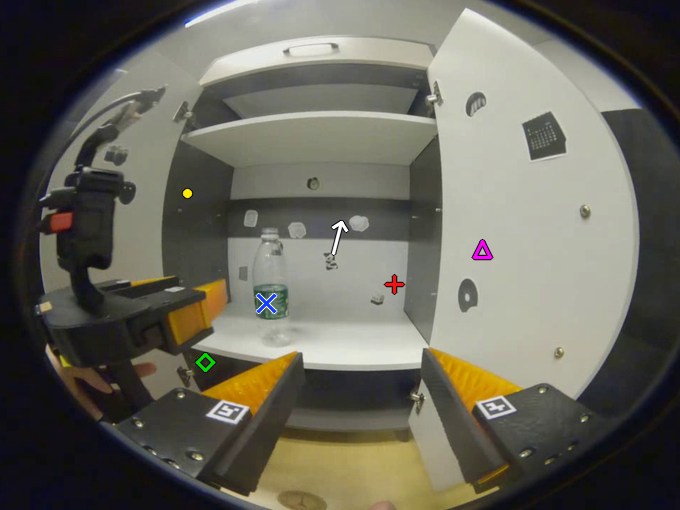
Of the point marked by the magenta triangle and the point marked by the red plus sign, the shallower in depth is the point marked by the magenta triangle.
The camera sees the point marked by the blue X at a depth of 36 cm.
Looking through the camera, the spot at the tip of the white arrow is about 55 cm away.
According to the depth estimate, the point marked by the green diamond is 38 cm from the camera.
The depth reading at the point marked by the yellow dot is 37 cm.
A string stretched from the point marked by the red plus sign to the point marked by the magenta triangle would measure 37 cm.
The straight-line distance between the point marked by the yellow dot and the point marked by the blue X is 31 cm.
